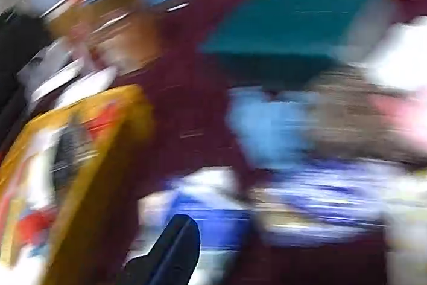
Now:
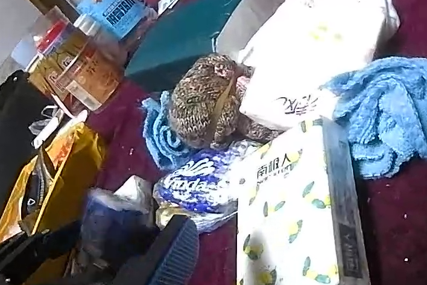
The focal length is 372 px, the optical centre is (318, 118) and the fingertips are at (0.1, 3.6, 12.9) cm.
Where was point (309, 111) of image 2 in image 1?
out of view
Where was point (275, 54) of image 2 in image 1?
[426, 84]
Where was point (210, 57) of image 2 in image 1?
[344, 67]
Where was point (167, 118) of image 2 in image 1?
[301, 121]
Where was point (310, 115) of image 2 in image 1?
out of view
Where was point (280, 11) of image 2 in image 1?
[406, 37]
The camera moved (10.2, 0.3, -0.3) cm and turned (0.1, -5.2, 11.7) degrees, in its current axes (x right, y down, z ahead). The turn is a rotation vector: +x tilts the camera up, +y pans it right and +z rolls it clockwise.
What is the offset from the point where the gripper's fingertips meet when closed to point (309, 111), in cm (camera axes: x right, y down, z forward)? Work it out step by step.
In image 1: out of view, so can't triangulate
Estimated depth ≈ 17.6 cm
Right of the camera = (x − centre x) × depth ÷ focal length = (309 − 318) × 17.6 ÷ 372 = -0.4 cm
Down from the camera = (y − centre y) × depth ÷ focal length = (111 − 118) × 17.6 ÷ 372 = -0.3 cm
From the fingertips = (right, down, depth) − fingertips = (-0.4, -0.3, 17.6) − (0.1, 3.6, 12.9) = (-0.5, -3.9, 4.7) cm
Between the fingers? no
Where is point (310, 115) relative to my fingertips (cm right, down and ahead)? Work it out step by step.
In image 1: out of view, so can't triangulate
Estimated depth ≈ 17.5 cm
Right of the camera = (x − centre x) × depth ÷ focal length = (310 − 318) × 17.5 ÷ 372 = -0.4 cm
Down from the camera = (y − centre y) × depth ÷ focal length = (115 − 118) × 17.5 ÷ 372 = -0.1 cm
From the fingertips = (right, down, depth) − fingertips = (-0.4, -0.1, 17.5) − (0.1, 3.6, 12.9) = (-0.5, -3.7, 4.6) cm
Between the fingers? no
